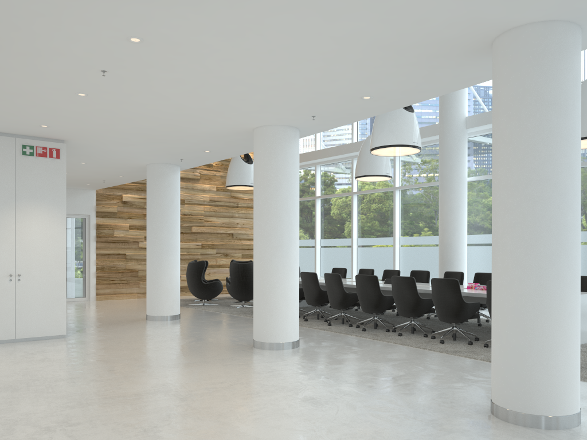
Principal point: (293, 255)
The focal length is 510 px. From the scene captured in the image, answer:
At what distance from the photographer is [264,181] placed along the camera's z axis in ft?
23.1

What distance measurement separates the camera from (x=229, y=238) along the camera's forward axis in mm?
16732

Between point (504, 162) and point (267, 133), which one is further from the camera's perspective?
point (267, 133)

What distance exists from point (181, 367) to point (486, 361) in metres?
3.71

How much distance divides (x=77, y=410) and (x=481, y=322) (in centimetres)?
774

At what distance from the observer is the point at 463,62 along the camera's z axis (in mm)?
4684

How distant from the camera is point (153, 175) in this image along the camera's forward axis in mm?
9982

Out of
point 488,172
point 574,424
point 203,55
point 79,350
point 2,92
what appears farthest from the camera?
point 488,172

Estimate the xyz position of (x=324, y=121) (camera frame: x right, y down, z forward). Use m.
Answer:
(0.42, -1.79, 6.81)

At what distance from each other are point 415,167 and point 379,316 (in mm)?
5110

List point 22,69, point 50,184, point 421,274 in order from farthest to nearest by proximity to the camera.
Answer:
point 421,274, point 50,184, point 22,69

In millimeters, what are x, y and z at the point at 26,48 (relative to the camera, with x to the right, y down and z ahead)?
(-2308, -1786, 4388)

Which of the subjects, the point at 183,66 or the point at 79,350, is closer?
the point at 183,66

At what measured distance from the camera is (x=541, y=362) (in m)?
3.87

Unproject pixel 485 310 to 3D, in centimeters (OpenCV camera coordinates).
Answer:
(448, 130, 1188)

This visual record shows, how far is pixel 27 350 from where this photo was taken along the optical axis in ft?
22.7

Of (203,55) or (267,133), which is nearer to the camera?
(203,55)

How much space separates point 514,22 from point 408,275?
10.6 m

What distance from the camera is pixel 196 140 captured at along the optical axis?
7.93 m

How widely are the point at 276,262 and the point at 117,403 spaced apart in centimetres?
307

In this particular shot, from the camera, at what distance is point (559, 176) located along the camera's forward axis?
385 centimetres

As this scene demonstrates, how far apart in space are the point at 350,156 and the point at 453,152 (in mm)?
4040

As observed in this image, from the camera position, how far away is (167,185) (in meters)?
10.00
